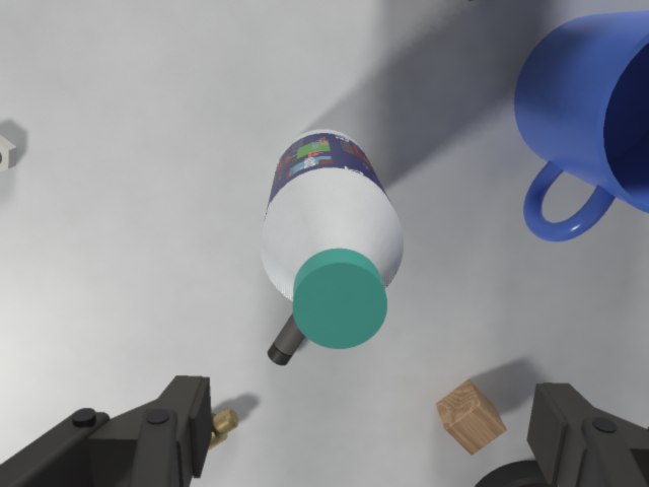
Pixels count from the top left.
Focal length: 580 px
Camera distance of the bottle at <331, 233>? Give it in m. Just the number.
0.201

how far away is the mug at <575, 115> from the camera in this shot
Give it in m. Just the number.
0.263

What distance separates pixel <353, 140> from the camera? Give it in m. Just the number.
0.340

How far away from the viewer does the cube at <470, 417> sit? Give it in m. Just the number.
0.378

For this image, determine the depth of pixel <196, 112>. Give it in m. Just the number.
0.336

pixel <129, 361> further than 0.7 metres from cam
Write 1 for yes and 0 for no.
0

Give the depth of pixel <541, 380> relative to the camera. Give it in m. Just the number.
0.405

